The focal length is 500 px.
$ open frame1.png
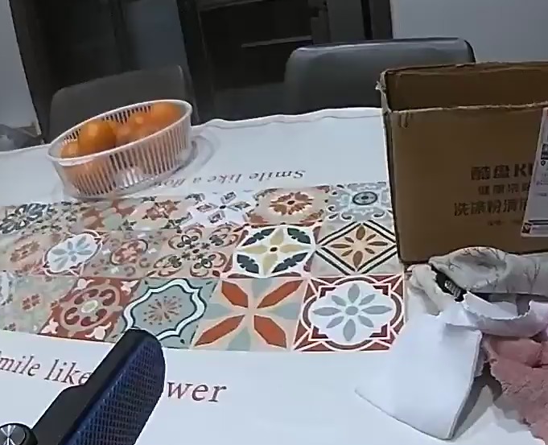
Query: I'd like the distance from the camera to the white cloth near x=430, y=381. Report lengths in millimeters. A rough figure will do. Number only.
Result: 305
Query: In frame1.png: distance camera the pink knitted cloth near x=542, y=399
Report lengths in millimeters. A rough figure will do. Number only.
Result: 263
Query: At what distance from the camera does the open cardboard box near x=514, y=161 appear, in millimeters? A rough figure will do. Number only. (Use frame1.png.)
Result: 373
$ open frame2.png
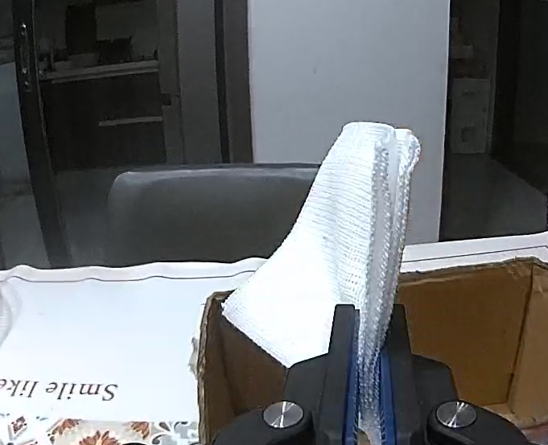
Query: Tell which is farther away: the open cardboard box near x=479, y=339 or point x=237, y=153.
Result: point x=237, y=153
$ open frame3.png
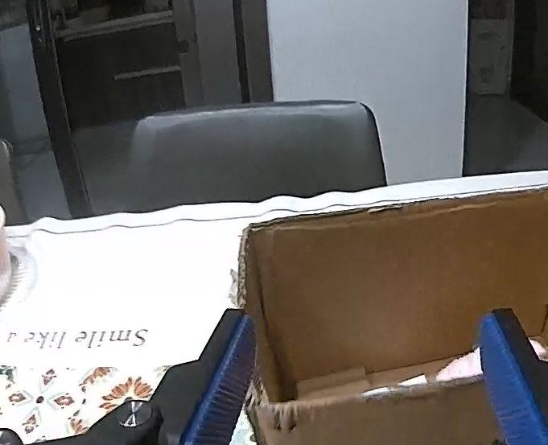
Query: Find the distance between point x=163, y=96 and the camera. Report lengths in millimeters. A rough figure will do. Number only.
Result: 3245
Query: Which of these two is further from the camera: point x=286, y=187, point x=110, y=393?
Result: point x=286, y=187
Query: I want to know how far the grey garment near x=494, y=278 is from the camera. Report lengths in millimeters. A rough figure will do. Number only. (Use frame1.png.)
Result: 315
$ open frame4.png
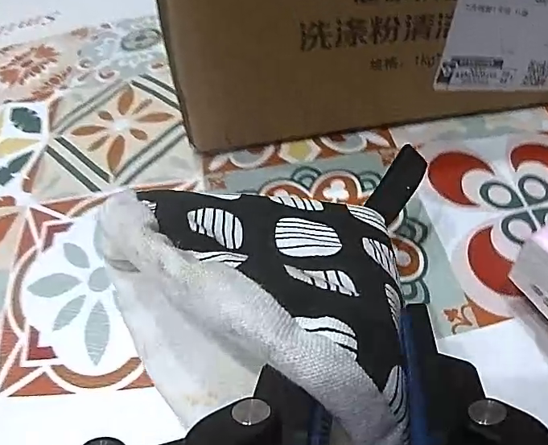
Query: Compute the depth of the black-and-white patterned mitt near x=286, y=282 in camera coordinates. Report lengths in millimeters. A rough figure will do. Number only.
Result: 109
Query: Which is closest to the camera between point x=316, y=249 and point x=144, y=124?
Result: point x=316, y=249
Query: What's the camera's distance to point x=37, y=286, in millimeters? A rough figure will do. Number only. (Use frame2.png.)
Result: 627
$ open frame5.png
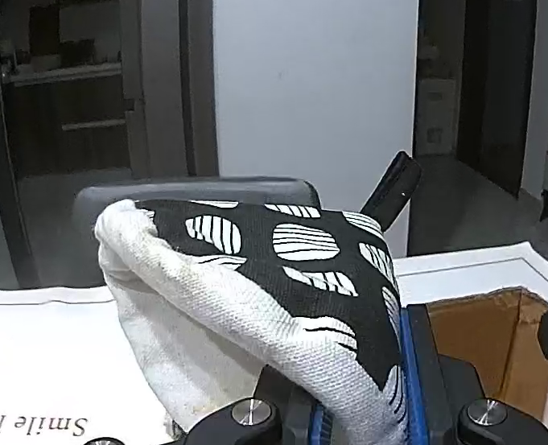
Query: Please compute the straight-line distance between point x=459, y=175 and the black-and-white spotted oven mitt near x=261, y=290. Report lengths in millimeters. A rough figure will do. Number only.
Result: 3329
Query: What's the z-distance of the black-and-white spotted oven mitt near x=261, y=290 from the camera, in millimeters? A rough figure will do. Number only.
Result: 98
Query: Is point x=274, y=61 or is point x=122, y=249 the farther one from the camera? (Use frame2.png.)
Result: point x=274, y=61
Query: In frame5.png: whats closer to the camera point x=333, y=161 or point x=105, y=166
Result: point x=333, y=161
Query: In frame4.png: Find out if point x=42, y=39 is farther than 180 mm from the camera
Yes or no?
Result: Yes.
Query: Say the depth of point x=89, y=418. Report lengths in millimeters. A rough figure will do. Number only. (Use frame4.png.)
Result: 151
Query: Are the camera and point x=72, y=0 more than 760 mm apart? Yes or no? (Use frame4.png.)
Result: No.
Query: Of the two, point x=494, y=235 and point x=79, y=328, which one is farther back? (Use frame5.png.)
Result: point x=494, y=235
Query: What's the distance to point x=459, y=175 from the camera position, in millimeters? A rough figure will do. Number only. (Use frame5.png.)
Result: 3166
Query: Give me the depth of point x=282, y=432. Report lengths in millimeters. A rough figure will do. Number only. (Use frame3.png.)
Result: 184
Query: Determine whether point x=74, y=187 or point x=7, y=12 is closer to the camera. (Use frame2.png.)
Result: point x=7, y=12
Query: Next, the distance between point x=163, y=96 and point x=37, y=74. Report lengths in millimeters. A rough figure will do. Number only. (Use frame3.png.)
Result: 1826
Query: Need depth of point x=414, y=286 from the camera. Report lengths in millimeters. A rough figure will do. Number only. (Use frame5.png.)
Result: 599
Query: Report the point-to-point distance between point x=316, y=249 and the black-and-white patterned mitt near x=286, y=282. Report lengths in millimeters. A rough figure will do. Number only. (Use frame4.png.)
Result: 16
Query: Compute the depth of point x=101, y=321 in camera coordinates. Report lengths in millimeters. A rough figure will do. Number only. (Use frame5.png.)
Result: 560
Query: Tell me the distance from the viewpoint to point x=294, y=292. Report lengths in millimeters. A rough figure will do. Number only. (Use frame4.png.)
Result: 106
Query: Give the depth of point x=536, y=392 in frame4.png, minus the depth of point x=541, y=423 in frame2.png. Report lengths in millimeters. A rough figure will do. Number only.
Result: -41
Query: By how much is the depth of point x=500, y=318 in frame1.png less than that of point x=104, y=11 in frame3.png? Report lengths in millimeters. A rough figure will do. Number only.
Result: 2958
